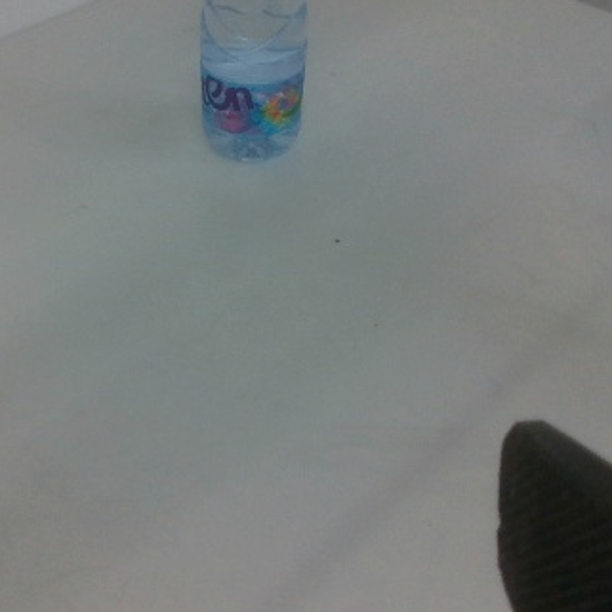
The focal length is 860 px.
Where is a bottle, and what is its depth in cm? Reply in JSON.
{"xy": [252, 16], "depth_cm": 50.1}
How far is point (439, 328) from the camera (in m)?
0.454
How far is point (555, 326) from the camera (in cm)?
45.5
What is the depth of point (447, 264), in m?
0.492
